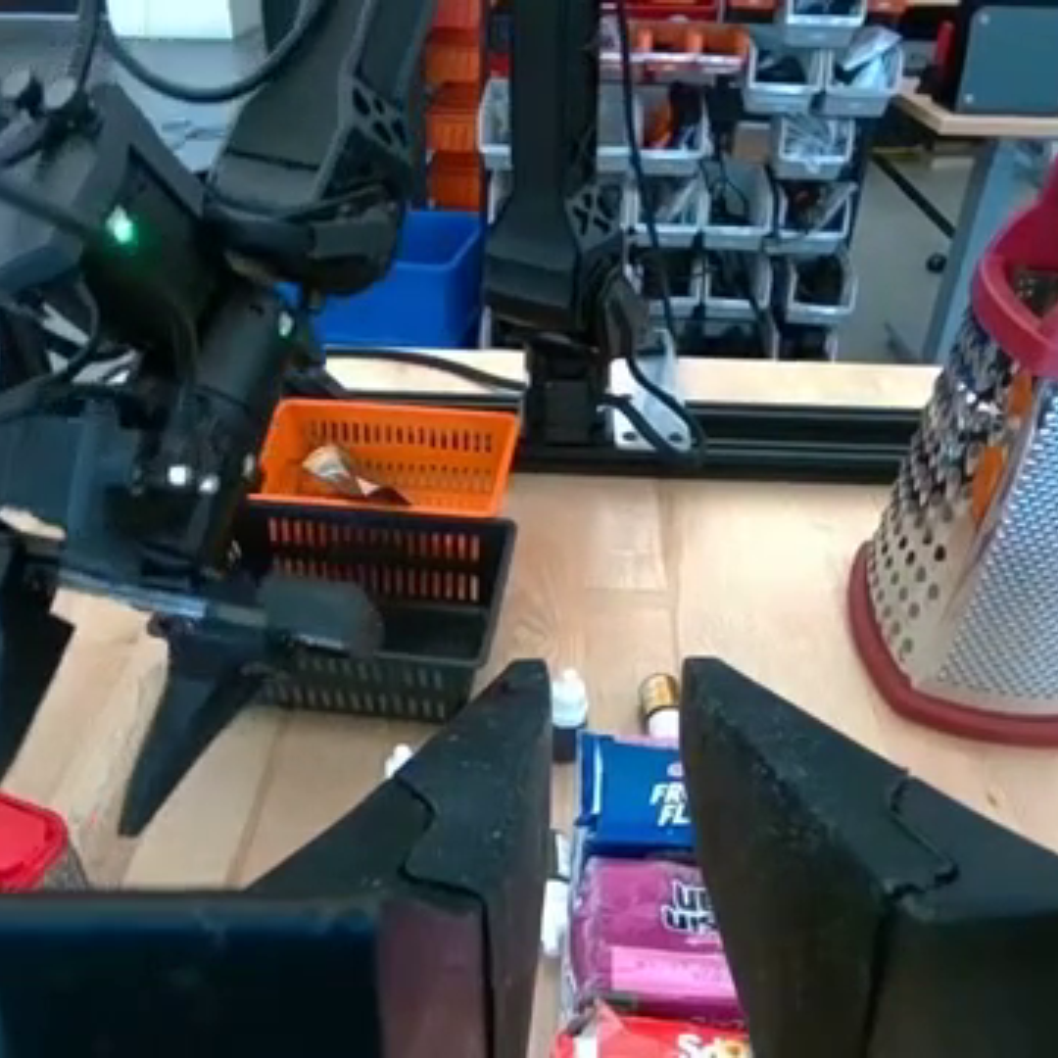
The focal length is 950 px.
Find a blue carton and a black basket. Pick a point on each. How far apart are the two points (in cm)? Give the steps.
Blue carton: pixel (636, 809), depth ≈ 26.1 cm
Black basket: pixel (427, 562), depth ≈ 51.0 cm
Gap in the image plane ≈ 10.1 cm
Depth gap = 51.0 - 26.1 = 24.9 cm
Straight-line distance = √(gap in the image plane² + depth gap²) = √(10.1² + 24.9²) = 26.9 cm
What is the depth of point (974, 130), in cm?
187.3
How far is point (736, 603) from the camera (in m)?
0.531
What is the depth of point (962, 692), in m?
0.444
